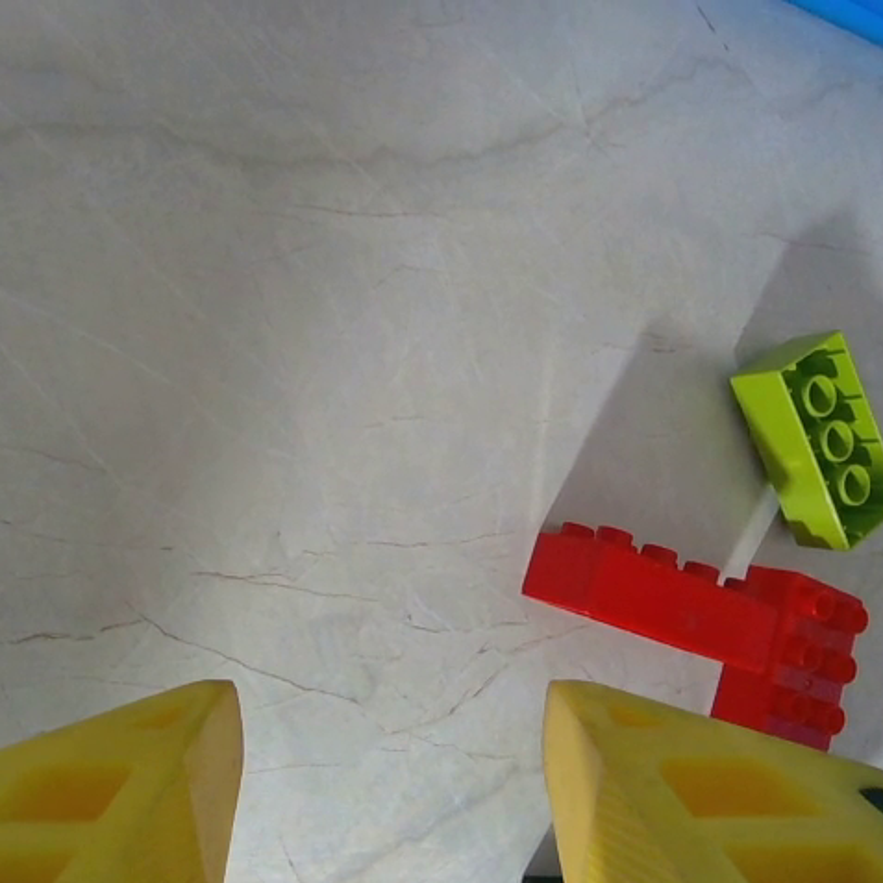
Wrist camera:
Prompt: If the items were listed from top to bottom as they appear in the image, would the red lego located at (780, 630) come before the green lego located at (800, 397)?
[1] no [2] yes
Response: 1

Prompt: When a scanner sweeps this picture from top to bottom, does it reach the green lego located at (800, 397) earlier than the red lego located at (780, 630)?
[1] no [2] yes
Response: 2

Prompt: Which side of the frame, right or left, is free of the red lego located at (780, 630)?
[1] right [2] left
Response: 2

